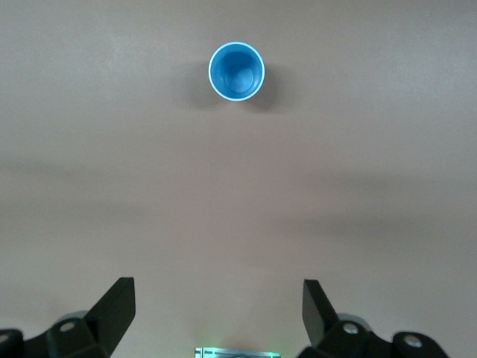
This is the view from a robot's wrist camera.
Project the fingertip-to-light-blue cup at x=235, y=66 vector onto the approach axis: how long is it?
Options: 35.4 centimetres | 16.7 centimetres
35.4 centimetres
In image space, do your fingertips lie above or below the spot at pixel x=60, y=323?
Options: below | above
above
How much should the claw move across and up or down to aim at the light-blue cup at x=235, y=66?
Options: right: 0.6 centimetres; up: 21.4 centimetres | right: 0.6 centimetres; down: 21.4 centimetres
right: 0.6 centimetres; up: 21.4 centimetres
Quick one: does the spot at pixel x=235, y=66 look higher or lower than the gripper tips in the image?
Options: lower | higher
higher
